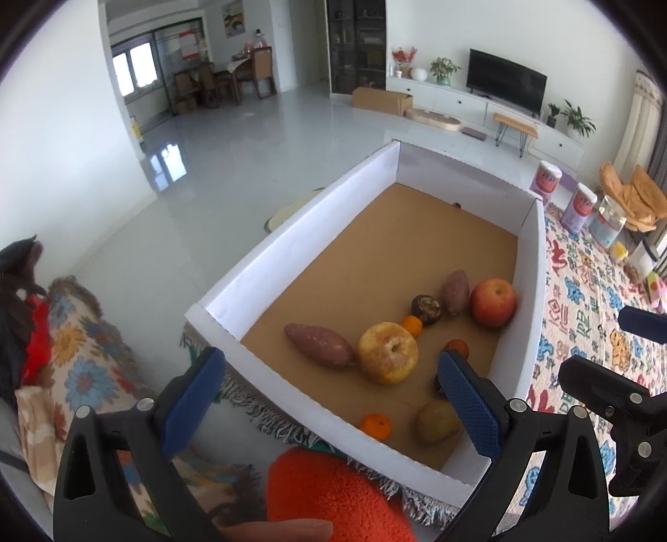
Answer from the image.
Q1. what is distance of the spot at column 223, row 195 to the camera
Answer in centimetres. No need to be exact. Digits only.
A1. 148

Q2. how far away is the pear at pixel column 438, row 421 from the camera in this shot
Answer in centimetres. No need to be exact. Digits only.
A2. 21

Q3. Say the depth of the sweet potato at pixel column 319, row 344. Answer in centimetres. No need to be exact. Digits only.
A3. 27

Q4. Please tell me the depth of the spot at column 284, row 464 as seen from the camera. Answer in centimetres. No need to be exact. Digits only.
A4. 23

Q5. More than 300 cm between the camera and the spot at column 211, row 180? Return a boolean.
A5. false

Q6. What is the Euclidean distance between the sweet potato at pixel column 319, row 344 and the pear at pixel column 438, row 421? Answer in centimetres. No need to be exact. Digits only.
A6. 15

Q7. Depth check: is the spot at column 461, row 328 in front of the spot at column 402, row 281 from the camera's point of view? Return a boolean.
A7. true

